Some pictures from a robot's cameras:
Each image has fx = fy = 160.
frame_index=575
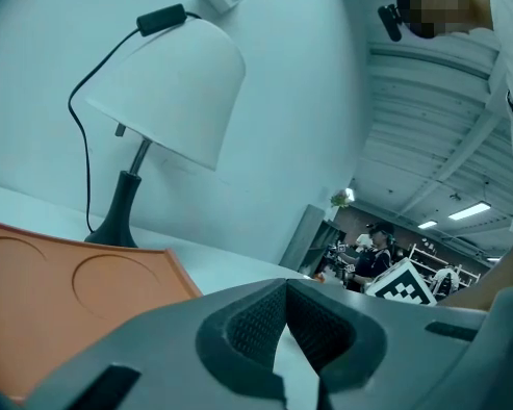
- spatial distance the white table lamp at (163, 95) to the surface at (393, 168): 3.423 meters.
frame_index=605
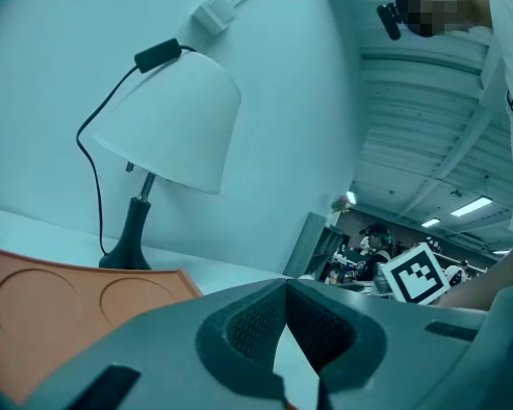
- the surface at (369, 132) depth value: 1.855 meters.
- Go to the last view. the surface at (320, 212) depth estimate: 1.206 meters.
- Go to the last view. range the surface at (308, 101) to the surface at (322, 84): 0.177 meters.
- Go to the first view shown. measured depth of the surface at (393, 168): 2.226 meters.
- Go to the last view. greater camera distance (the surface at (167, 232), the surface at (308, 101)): The surface at (308, 101).
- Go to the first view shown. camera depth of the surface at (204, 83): 0.159 meters.
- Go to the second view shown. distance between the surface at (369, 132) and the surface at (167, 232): 2.677 meters.
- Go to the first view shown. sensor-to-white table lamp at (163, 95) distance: 0.133 meters.
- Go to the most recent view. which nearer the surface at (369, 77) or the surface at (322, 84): The surface at (322, 84).
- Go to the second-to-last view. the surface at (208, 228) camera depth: 0.516 meters.
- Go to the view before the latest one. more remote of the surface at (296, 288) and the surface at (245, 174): The surface at (245, 174).
